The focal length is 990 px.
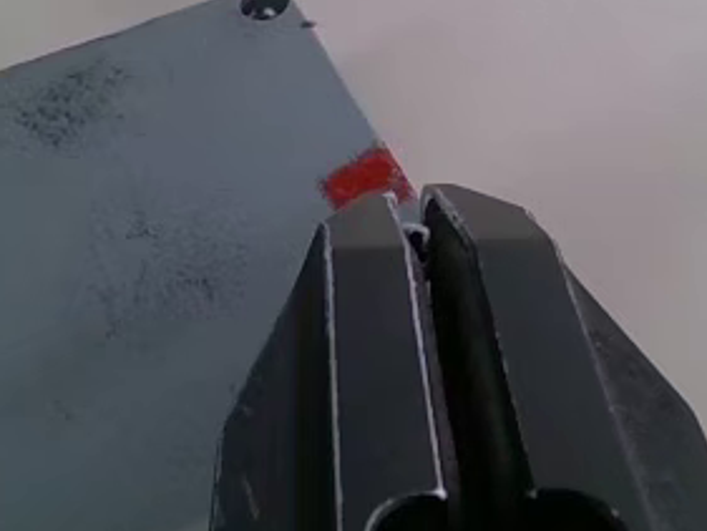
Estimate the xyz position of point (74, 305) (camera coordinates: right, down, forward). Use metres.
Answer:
(-0.035, 0.005, 0.124)

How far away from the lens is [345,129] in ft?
0.461

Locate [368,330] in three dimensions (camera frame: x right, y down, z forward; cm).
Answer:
(0.1, 0.5, 7.1)

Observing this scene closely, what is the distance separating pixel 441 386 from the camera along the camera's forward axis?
6.8 centimetres

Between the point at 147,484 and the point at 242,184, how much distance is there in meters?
0.042

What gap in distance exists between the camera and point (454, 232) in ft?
0.269

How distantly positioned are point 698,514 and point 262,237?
0.076m

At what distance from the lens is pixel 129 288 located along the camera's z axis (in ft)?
0.409

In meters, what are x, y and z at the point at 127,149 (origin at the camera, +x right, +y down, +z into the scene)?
(-0.032, -0.016, 0.137)

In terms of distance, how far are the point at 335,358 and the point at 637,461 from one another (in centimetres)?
2.1

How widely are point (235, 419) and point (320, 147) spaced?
0.073m

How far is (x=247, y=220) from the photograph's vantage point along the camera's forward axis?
0.130m

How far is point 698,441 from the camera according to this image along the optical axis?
0.067 m

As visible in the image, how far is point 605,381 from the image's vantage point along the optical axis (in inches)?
2.67

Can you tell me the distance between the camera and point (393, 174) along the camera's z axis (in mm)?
135

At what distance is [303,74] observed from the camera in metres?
0.147
